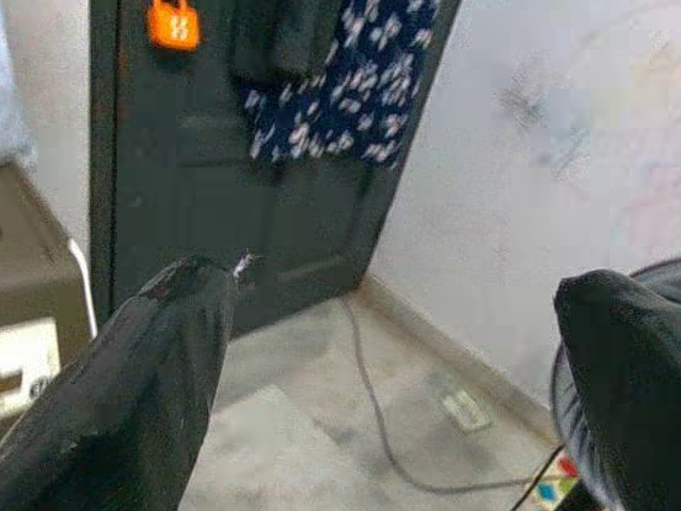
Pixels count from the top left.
[request] Range to the dark door located at column 206, row 193?
A: 61.4 cm
B: 92.7 cm
C: 140.1 cm
[reply] B: 92.7 cm
[request] What is the depth value of the spot at pixel column 608, row 38?
A: 96.3 cm
B: 46.7 cm
[reply] A: 96.3 cm
[request] Tell me the distance from the viewpoint to the spot at pixel column 404, row 173.
A: 132.2 cm
B: 68.8 cm
[reply] A: 132.2 cm
[request] Compute the depth of the spot at pixel column 22, row 127 in camera coordinates.
A: 18.5 cm
B: 80.2 cm
C: 8.8 cm
D: 38.5 cm
[reply] D: 38.5 cm
[request] Tell me the distance from the viewpoint to the spot at pixel column 578, row 340.
A: 9.2 cm
B: 15.8 cm
C: 46.3 cm
D: 27.0 cm
[reply] A: 9.2 cm
